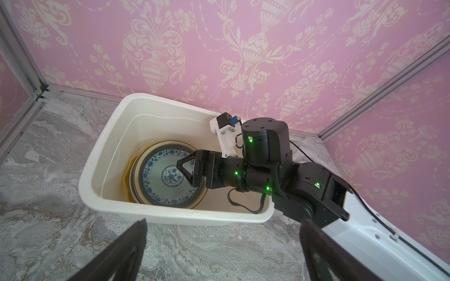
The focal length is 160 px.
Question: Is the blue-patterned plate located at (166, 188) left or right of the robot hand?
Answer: left

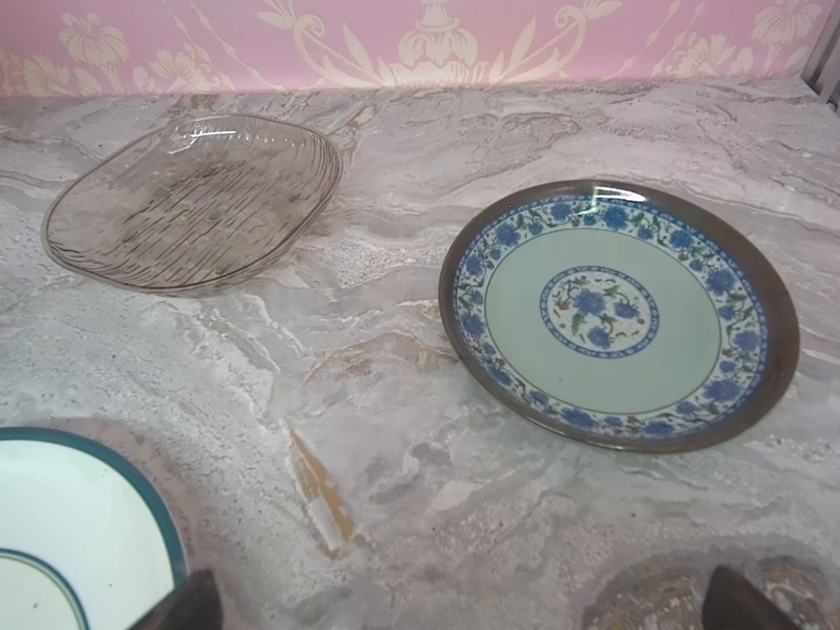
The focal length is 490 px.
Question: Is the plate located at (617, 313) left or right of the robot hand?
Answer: right

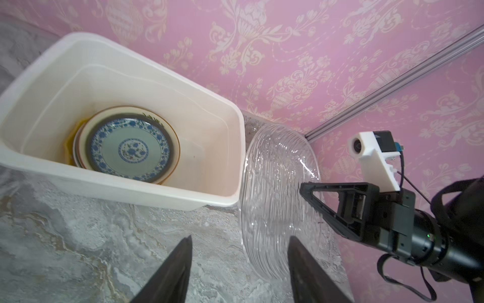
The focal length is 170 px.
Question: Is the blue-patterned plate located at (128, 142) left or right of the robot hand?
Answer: left

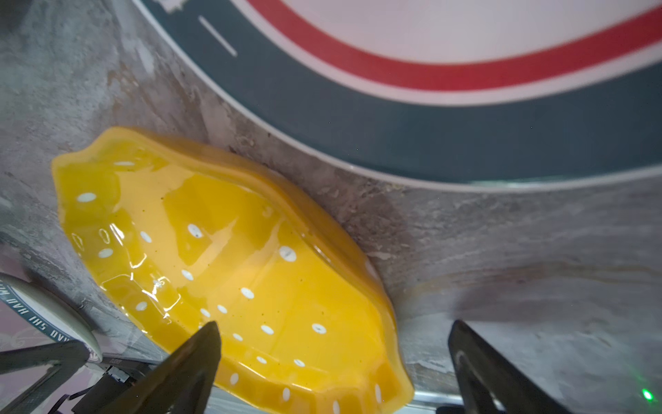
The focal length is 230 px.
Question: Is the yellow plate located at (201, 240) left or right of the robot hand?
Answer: left

